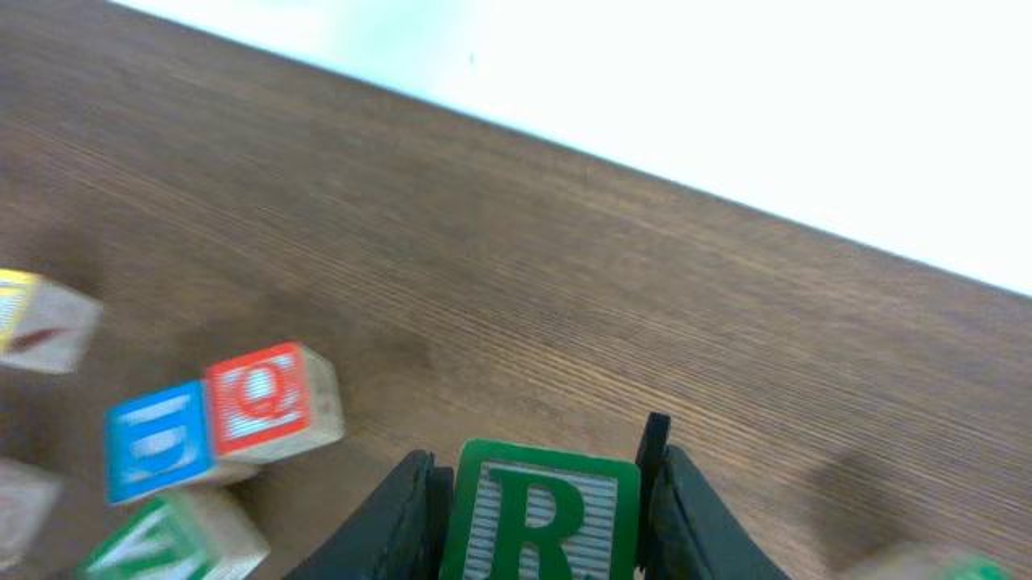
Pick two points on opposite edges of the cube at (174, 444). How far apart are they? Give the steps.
Actual size ≈ 3.0 cm
Opposite edges: (164, 390), (182, 483)
Size in the image = √((182 - 164)² + (483 - 390)²) = 95 px
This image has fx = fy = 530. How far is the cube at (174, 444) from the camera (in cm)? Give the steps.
Depth = focal length × actual size / size in the image = 530 × 3.0 / 95 = 16.7 cm
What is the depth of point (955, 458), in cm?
17.7
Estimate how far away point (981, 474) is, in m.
0.175
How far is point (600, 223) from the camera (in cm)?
21.6
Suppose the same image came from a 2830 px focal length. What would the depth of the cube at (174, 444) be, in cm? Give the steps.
Depth = focal length × actual size / size in the image = 2830 × 3.0 / 95 = 89.4 cm
